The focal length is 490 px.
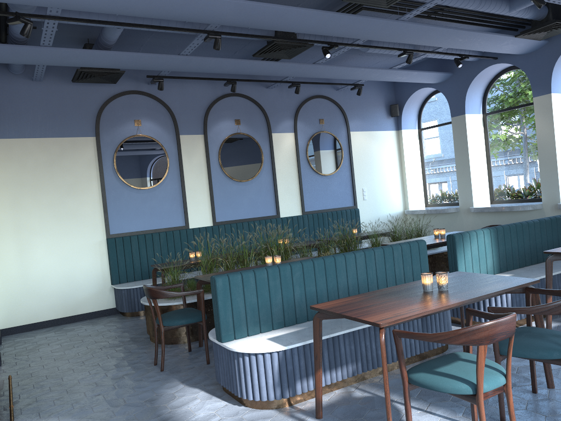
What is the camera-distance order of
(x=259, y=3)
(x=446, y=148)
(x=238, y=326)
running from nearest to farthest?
(x=238, y=326), (x=259, y=3), (x=446, y=148)

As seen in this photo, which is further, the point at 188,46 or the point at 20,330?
the point at 20,330

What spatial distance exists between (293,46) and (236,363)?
4417 millimetres

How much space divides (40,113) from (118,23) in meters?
2.58

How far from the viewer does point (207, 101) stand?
8178 mm

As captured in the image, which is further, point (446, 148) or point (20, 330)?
point (446, 148)

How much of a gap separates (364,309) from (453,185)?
7522 millimetres

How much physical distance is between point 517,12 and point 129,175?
19.4 ft

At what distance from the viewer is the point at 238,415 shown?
3406mm

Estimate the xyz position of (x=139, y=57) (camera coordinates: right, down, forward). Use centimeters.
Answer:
(-178, -193, 613)

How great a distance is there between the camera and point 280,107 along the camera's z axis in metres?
8.87

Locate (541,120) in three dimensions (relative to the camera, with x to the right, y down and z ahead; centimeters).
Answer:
(408, -140, 759)

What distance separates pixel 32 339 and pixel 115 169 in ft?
8.62

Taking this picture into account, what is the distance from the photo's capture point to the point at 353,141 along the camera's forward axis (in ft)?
31.8

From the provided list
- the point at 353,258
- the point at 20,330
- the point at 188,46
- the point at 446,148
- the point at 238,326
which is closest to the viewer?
the point at 238,326

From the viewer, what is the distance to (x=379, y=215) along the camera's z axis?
9.97 metres

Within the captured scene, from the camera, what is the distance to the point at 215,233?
808cm

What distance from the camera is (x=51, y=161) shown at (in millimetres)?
6963

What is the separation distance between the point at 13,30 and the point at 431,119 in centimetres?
773

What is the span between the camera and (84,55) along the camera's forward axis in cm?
582

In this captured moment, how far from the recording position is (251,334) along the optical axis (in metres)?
3.74

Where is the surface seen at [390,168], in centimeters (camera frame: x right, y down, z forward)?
(231, -89, 1016)

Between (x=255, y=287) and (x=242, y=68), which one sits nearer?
(x=255, y=287)
